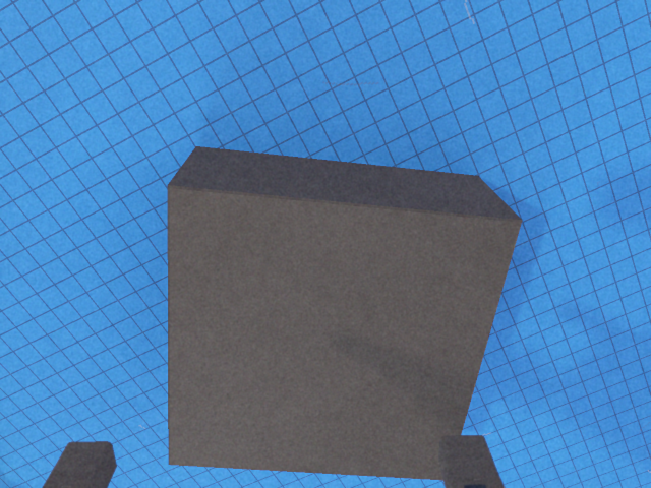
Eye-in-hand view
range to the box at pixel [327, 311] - 8in
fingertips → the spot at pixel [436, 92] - 7in
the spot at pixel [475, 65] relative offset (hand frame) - right by 3in, up by 3in and forward by 6in
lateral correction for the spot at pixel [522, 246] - right by 4in
